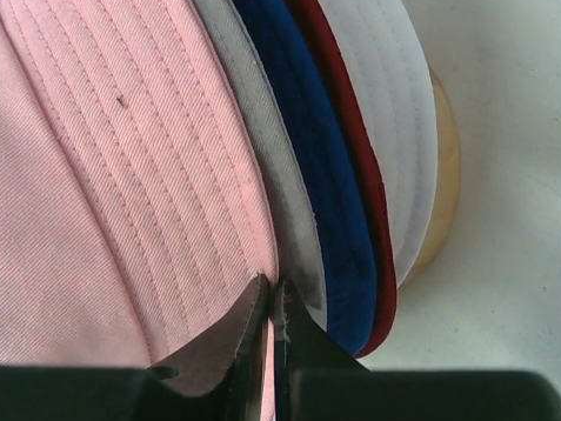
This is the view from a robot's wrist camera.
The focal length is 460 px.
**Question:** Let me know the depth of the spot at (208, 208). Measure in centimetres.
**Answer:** About 13.8 centimetres

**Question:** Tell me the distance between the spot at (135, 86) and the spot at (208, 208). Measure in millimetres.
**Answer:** About 40 millimetres

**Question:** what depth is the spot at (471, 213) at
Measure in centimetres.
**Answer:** About 21.9 centimetres

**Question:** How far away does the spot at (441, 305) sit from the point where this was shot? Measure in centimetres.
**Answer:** About 24.3 centimetres

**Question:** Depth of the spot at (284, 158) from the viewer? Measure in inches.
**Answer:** About 5.1 inches

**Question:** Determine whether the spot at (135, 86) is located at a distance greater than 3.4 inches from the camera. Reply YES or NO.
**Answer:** YES

